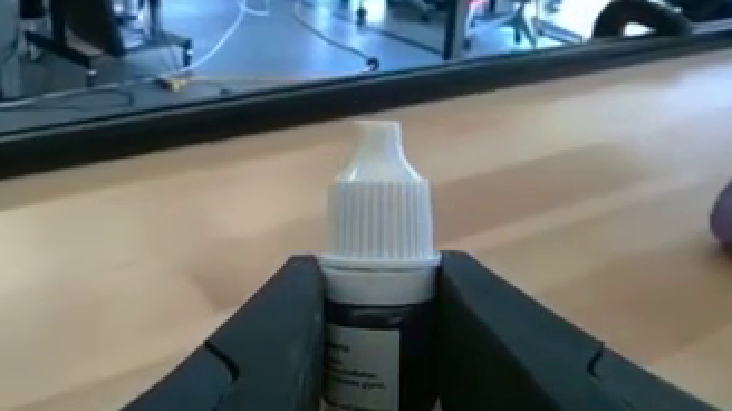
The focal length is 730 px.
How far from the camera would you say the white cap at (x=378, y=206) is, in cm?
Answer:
9.8cm.
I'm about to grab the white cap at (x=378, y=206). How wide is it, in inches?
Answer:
0.5in.
